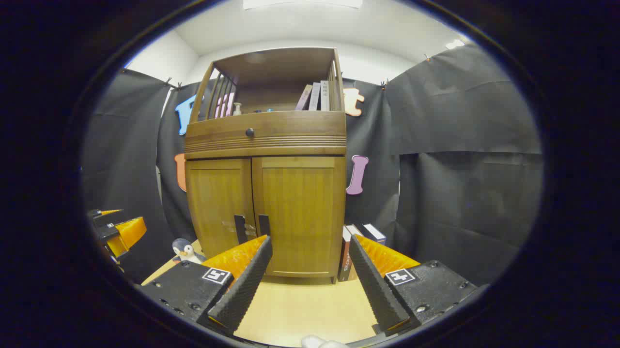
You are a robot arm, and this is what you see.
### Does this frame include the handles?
yes

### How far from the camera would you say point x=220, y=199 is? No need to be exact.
I'd say 44 centimetres.

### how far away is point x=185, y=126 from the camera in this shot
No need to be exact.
Estimated at 71 centimetres.

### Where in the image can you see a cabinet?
x=266, y=159

